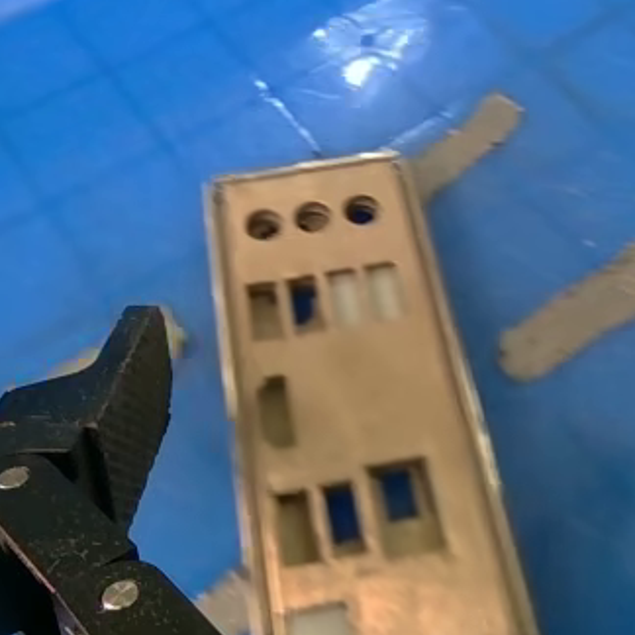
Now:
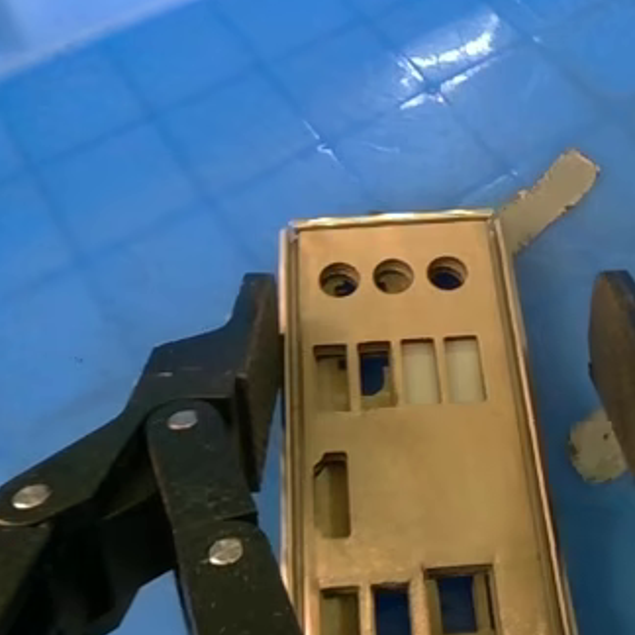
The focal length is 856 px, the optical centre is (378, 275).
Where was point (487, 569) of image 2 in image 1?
[420, 461]
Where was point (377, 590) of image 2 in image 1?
[324, 489]
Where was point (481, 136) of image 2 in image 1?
[413, 83]
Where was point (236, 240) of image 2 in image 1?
[187, 181]
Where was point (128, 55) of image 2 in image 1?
[81, 16]
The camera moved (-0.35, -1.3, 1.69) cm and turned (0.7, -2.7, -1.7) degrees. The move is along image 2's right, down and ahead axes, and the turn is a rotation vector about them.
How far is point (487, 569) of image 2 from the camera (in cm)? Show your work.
Match in image 1: (420, 461)
Lens distortion: small
Corrected for the turn = (420, 461) rotated by (-0.7, 2.7, 1.7) degrees = (455, 474)
Disparity in y = 474 - 569 = -95 px
Pixels from centre = 474 - 275 = 199 px
Depth = (focal length · move down - pixels from centre · move ahead) / disparity = (856 · (-1.3) - 199 · 1.69) / (-95) = (-1112.8 - 336.31) / (-95) = -1449.11 / (-95) = 15.3 cm
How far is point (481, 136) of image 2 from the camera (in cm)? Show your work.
Match in image 1: (413, 83)
Lens distortion: small
Corrected for the turn = (413, 83) rotated by (-0.7, 2.7, 1.7) degrees = (459, 95)
Disparity in y = 95 - 136 = -41 px
Pixels from centre = 95 - 275 = -180 px
Depth = (focal length · move down - pixels from centre · move ahead) / disparity = (856 · (-1.3) - (-180) · 1.69) / (-41) = (-1112.8 - (-304.2)) / (-41) = -808.6 / (-41) = 19.7 cm
